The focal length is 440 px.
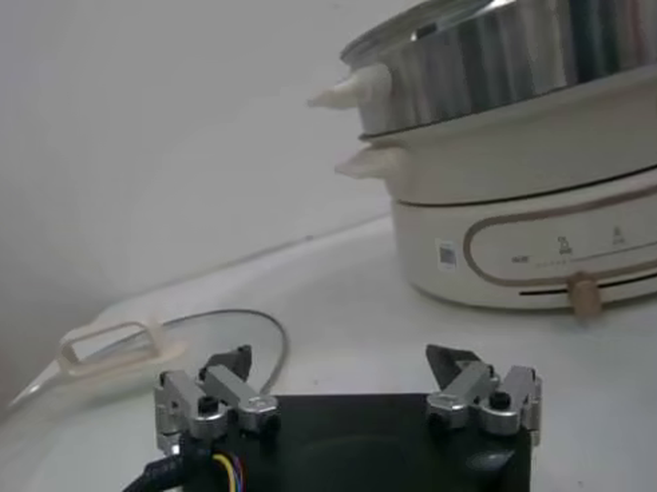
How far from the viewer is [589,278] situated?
0.274m

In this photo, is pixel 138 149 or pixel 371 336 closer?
pixel 371 336

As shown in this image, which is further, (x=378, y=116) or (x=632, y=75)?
(x=378, y=116)

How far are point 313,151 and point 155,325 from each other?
1.309 feet

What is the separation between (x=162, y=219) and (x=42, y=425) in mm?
367

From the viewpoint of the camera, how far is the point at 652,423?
0.205 m

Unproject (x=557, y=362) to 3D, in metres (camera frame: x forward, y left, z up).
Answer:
(0.263, -0.136, -0.070)

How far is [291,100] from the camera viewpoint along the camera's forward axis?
66.4 cm

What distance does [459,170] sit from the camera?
29.7 centimetres

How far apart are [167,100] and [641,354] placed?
632 millimetres

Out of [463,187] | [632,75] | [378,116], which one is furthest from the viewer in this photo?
[378,116]

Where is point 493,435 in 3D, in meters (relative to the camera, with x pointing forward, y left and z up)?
(0.146, -0.055, -0.063)

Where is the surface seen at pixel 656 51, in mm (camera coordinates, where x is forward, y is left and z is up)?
(237, -174, 103)

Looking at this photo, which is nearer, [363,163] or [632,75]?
[632,75]

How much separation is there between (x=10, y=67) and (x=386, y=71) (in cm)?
58.4

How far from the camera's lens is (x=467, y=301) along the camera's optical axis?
13.14 inches

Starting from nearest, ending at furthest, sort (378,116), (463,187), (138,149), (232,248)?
1. (463,187)
2. (378,116)
3. (138,149)
4. (232,248)

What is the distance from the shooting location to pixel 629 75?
23.8cm

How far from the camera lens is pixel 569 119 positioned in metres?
0.253

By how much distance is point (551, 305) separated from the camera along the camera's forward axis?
0.292 metres

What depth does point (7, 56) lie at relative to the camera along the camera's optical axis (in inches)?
23.53

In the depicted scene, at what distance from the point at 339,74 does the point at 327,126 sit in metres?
0.078

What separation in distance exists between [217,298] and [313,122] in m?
0.305
